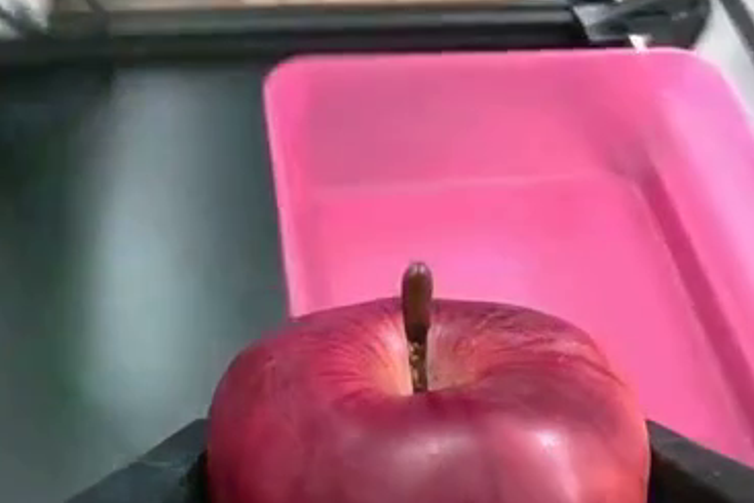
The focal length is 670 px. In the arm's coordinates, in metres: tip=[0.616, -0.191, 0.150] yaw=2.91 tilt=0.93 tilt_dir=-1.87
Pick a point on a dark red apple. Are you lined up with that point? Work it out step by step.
Dark red apple: pixel (430, 491)
Spot straight below the gripper: (437, 456)
Offset right in the picture ≈ -0.007 m
Offset up in the picture ≈ -0.017 m
Picture right, in the arm's axes = (cos(yaw), sin(yaw)) = (cos(2.91), sin(2.91)) = (-0.973, 0.230)
Picture up, in the arm's axes = (-sin(yaw), cos(yaw)) = (-0.230, -0.973)
Move = offset right * picture right + offset up * picture up = -0.007 * (-0.973, 0.230) + (-0.017) * (-0.230, -0.973) = (0.011, 0.015) m
New position = tip + move = (0.616, -0.191) + (0.011, 0.015) = (0.627, -0.176) m
Distance to move = sqrt(0.011^2 + 0.015^2) = 0.019 m
Lined up (within 0.02 m)? 0.019 < 0.02, so yes
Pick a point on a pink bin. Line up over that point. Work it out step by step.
Pink bin: pixel (623, 245)
Spot straight below the gripper: (437, 456)
Offset right in the picture ≈ 0.115 m
Offset up in the picture ≈ 0.160 m
Picture right, in the arm's axes = (cos(yaw), sin(yaw)) = (cos(2.91), sin(2.91)) = (-0.973, 0.230)
Picture up, in the arm's axes = (-sin(yaw), cos(yaw)) = (-0.230, -0.973)
Move = offset right * picture right + offset up * picture up = 0.115 * (-0.973, 0.230) + 0.160 * (-0.230, -0.973) = (-0.149, -0.129) m
New position = tip + move = (0.616, -0.191) + (-0.149, -0.129) = (0.467, -0.320) m
Distance to move = sqrt((-0.149)^2 + (-0.129)^2) = 0.197 m
Already lined up (within 0.02 m)? 0.197 >= 0.02, so no
